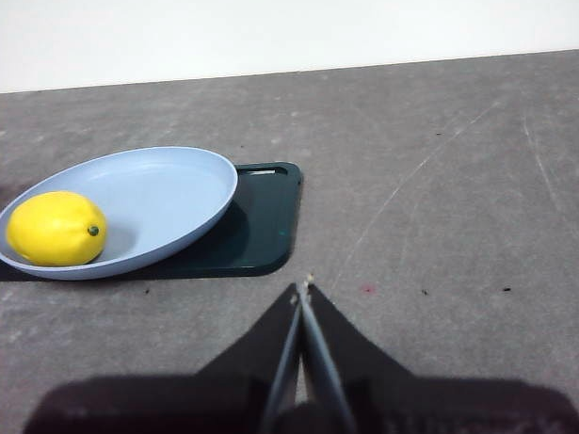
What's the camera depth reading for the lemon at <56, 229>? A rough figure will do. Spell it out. Twelve inches
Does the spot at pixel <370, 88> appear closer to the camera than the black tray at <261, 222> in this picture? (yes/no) No
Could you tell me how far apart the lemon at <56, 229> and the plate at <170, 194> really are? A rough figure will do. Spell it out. Five inches
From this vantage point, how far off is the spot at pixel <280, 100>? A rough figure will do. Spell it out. Twenty-five inches
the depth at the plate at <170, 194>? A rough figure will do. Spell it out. Sixteen inches
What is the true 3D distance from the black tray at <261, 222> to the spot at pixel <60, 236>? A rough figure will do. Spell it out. Six inches
